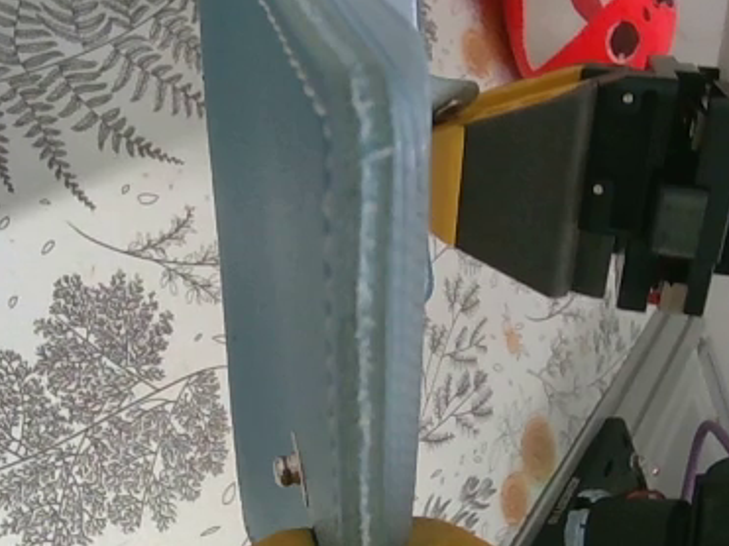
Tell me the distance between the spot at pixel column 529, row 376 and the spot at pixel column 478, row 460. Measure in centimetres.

around 7.8 cm

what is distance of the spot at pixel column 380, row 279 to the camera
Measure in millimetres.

around 61 mm

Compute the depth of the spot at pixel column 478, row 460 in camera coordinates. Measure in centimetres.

around 40.8 cm

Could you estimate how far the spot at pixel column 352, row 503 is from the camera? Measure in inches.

around 2.7 in

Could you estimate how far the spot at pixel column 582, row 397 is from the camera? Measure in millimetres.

around 513 mm

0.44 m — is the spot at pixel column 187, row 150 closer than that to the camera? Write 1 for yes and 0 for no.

1

